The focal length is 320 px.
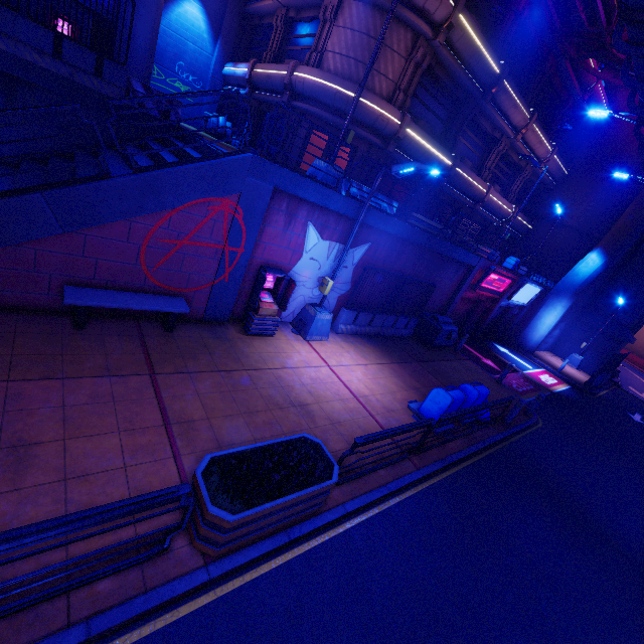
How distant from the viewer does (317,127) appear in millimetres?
8227

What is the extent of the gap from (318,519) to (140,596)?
2.64 m

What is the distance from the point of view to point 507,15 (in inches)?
650

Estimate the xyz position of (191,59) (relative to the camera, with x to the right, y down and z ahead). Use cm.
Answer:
(-849, -1708, 2098)

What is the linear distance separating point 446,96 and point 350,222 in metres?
12.7

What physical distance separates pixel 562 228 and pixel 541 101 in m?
10.2

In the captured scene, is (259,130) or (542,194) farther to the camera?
(542,194)

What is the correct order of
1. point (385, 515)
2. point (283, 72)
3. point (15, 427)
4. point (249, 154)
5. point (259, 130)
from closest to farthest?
point (15, 427) < point (385, 515) < point (249, 154) < point (283, 72) < point (259, 130)

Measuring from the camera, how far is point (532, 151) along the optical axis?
23.2 metres

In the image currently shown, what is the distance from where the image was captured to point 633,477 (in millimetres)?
12562

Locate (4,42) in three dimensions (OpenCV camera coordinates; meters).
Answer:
(-8.60, -7.57, 8.73)

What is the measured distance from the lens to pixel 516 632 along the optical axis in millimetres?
5277

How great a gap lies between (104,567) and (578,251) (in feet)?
113

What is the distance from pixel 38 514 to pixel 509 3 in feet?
84.9

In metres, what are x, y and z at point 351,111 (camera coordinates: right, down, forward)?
(0.89, -6.30, 9.62)

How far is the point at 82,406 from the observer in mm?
5414

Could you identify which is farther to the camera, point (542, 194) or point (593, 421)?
point (542, 194)

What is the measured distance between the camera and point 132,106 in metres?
10.8

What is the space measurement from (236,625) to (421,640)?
2.69m

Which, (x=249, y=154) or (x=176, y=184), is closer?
(x=176, y=184)

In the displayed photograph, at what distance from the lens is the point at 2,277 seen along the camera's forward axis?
6328 mm

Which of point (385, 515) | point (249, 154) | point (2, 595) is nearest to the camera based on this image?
point (2, 595)

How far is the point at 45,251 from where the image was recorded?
647 centimetres
